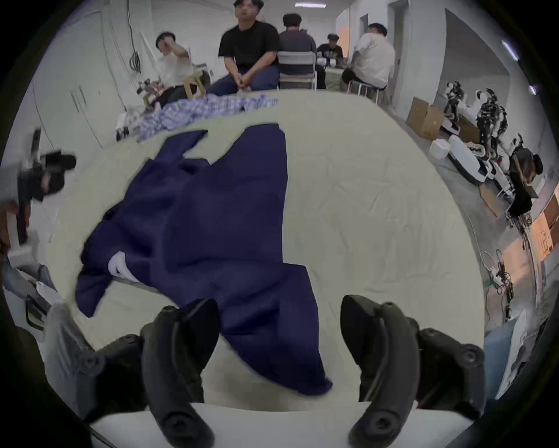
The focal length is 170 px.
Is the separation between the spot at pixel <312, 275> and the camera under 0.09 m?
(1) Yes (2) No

2

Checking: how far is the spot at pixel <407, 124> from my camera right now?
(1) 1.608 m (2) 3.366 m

1

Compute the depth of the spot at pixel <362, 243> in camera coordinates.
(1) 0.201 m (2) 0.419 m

1

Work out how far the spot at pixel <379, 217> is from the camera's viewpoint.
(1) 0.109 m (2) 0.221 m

2

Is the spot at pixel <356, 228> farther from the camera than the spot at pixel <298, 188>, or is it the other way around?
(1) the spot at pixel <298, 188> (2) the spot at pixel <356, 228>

1

